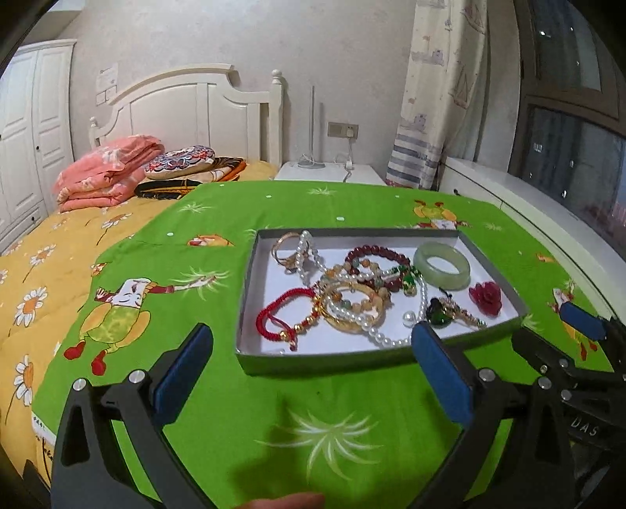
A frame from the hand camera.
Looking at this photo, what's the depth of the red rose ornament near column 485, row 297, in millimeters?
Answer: 212 millimeters
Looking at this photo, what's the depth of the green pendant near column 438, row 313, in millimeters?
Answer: 206 millimeters
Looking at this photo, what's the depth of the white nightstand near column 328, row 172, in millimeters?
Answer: 1160 millimeters
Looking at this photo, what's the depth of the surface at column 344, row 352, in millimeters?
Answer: 156 millimeters
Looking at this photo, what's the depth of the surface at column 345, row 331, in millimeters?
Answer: 203 millimeters
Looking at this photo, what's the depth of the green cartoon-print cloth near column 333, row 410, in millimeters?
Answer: 147 millimeters
